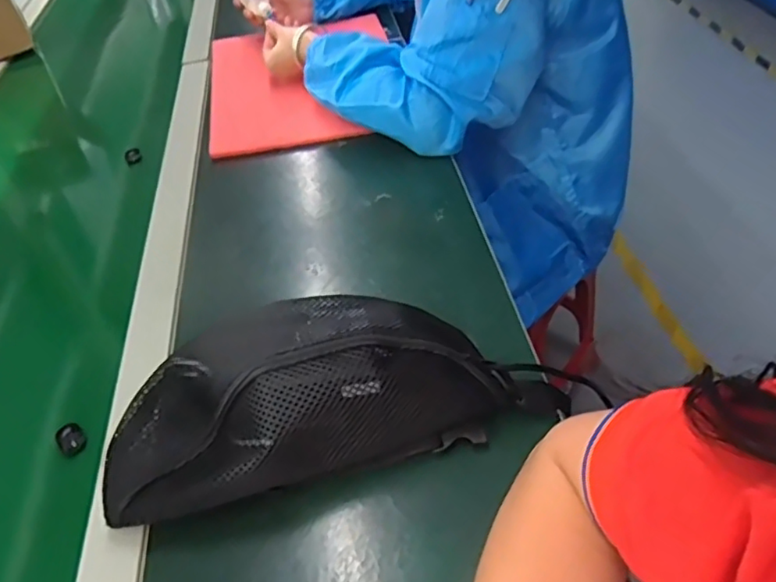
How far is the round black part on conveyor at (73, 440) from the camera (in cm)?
47.4
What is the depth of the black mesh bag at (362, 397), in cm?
44.4
